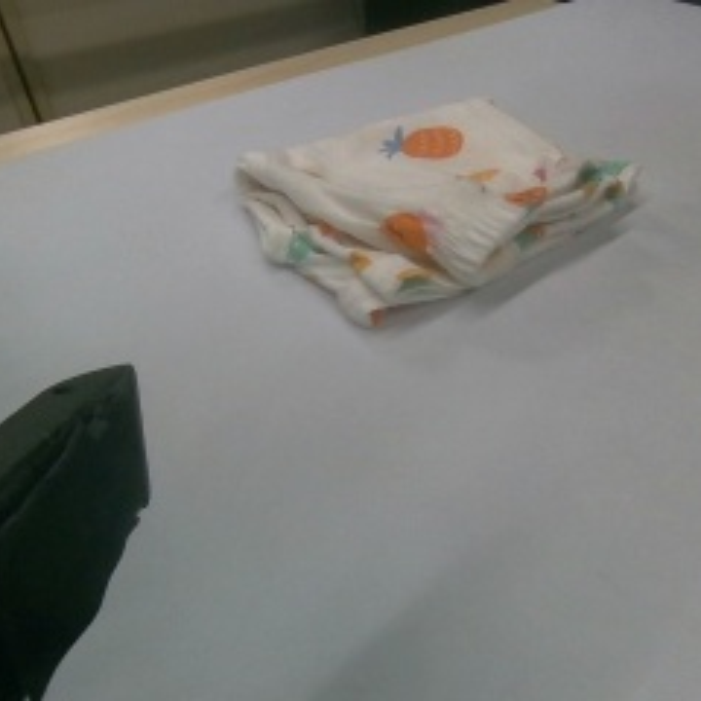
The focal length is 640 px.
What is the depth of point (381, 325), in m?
0.240
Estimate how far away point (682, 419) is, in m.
0.201
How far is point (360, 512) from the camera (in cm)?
18.0
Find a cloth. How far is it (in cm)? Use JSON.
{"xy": [404, 208], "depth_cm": 25.0}
